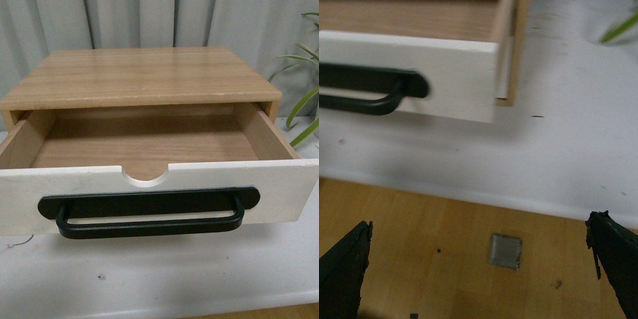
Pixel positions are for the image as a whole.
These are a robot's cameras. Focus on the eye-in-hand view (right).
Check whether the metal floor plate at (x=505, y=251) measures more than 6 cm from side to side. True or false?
true
